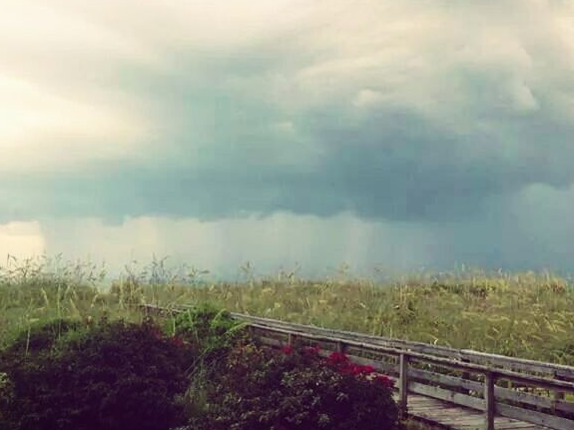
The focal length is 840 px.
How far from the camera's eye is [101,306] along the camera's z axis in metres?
20.5

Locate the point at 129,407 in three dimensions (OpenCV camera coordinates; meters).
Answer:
(-2.08, 2.55, 11.16)

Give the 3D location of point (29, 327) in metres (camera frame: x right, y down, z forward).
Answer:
(-4.54, 2.01, 15.19)

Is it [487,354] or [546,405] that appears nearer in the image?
[546,405]

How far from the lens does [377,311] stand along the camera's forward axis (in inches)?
834

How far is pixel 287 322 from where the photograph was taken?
62.9ft

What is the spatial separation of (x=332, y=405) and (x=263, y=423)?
85 cm

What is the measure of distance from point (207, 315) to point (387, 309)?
587 centimetres

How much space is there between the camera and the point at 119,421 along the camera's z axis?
437 inches

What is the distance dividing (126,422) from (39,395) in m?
1.23

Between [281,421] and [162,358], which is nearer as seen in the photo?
[281,421]

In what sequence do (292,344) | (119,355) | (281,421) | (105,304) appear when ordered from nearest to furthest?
1. (281,421)
2. (119,355)
3. (292,344)
4. (105,304)

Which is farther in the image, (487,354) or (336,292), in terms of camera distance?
(336,292)

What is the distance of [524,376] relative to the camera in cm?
991

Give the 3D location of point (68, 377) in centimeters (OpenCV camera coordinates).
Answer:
(-295, 221, 1155)

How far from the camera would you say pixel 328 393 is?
995 cm

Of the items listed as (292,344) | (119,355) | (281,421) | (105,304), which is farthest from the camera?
(105,304)

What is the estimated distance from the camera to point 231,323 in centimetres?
1689

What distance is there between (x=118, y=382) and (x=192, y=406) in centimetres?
114

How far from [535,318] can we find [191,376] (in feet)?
30.4

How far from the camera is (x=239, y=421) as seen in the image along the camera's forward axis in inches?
389

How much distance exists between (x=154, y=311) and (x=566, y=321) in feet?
32.0

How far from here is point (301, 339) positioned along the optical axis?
15.5m
